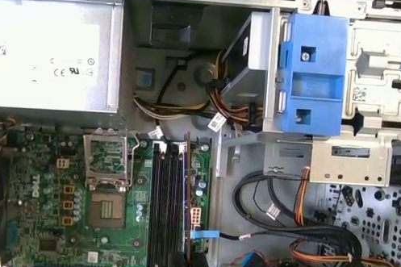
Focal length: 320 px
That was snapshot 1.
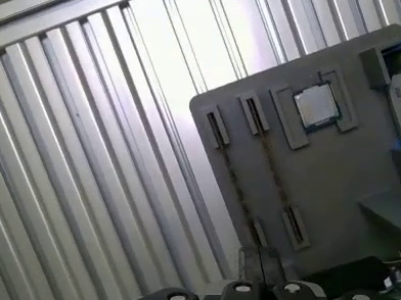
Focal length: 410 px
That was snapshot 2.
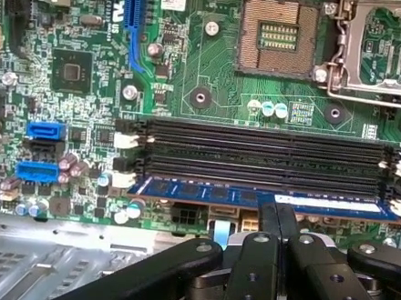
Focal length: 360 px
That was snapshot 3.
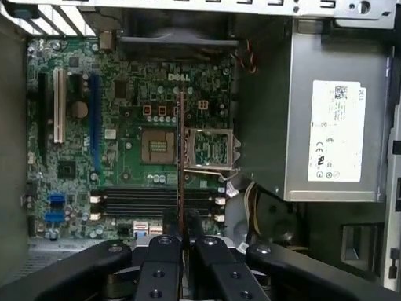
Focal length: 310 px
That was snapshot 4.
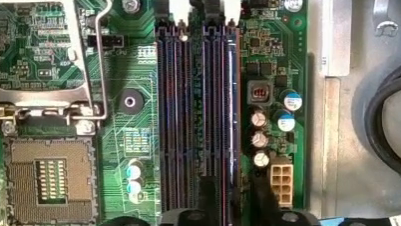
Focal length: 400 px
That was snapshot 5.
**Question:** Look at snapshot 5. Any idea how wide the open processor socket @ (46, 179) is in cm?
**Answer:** 4.0 centimeters

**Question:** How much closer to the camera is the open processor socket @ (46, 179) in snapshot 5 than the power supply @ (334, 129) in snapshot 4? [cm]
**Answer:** 5.7 centimeters

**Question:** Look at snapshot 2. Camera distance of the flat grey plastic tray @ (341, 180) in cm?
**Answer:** 37.0 centimeters

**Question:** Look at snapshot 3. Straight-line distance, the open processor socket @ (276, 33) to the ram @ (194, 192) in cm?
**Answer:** 9.5 centimeters

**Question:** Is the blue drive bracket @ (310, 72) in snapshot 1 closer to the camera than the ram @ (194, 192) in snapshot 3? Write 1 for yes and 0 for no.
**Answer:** 0

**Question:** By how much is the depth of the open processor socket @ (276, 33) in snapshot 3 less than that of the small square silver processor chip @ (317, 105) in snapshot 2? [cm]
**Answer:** 15.8 centimeters

